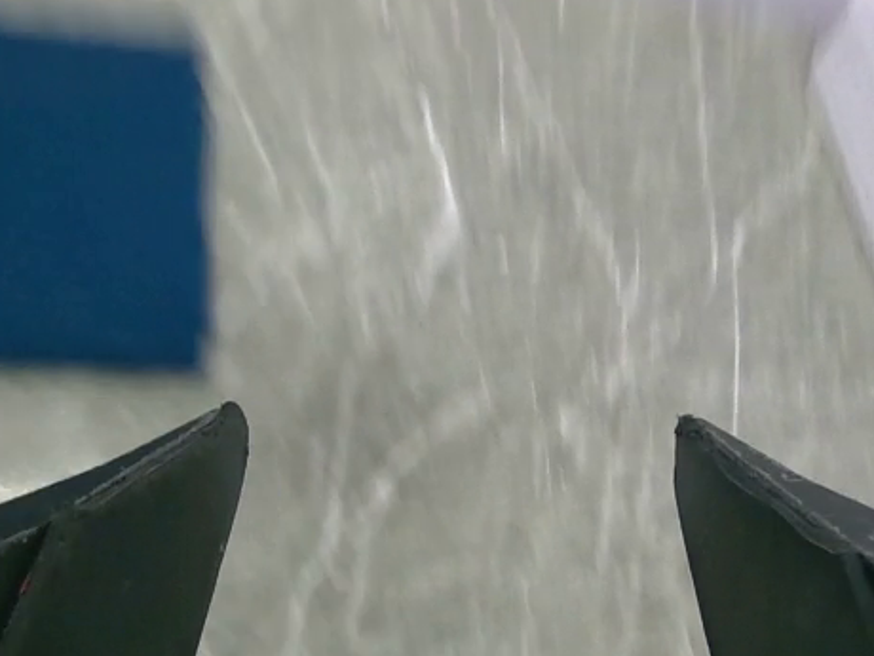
Question: Test item: indicate whether the blue cloth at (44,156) is located left or right of the gripper.
Answer: left

Question: how far do the fingers have to go forward to get to the blue cloth
In centimetres, please. Leave out the unit.
Answer: 25.8

